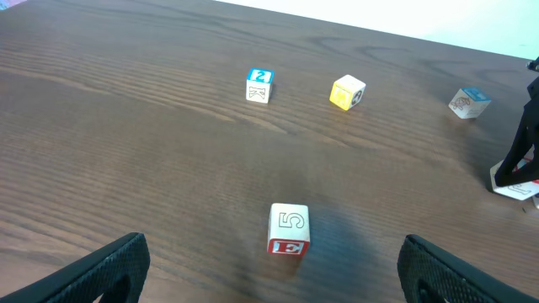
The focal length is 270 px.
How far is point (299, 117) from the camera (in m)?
0.339
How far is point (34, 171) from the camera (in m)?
0.252
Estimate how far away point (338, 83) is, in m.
0.346
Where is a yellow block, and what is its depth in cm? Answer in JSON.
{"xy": [341, 96], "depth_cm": 35.0}
